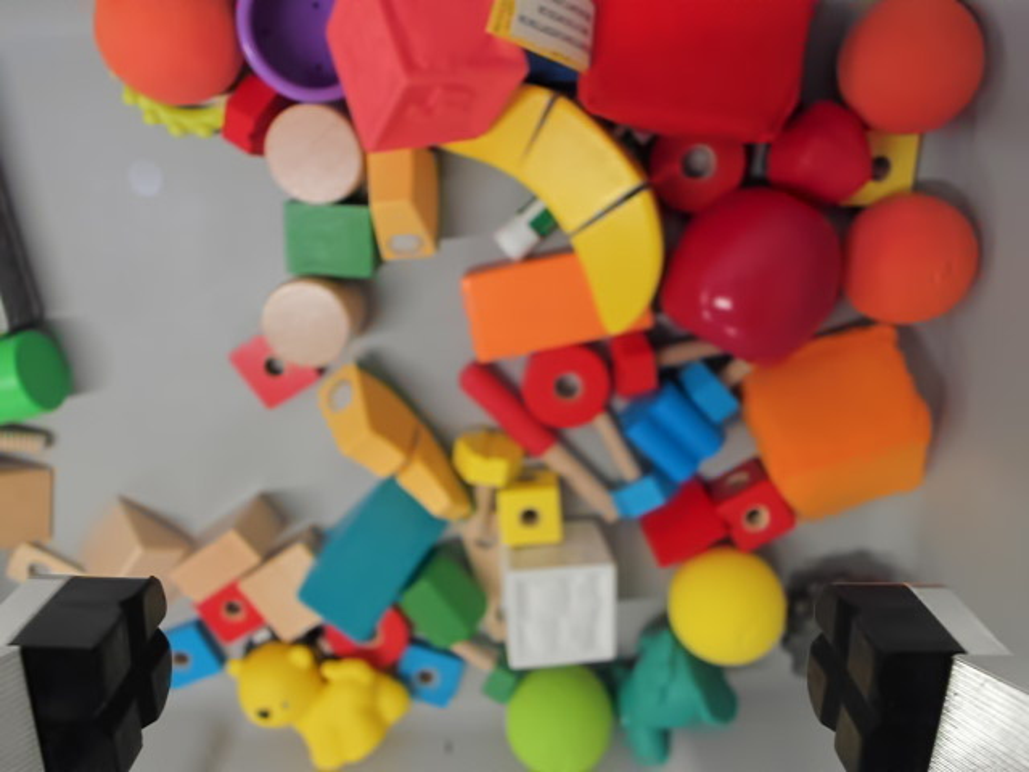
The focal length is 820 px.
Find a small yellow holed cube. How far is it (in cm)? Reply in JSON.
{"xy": [531, 513], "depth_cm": 44.5}
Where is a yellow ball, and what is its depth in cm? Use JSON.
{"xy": [727, 607], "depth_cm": 42.1}
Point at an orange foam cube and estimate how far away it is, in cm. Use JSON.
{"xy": [836, 422], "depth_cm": 40.6}
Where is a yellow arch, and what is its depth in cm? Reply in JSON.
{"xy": [587, 201], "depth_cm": 36.4}
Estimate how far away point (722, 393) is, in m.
0.411
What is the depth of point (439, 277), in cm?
42.3
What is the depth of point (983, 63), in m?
0.370
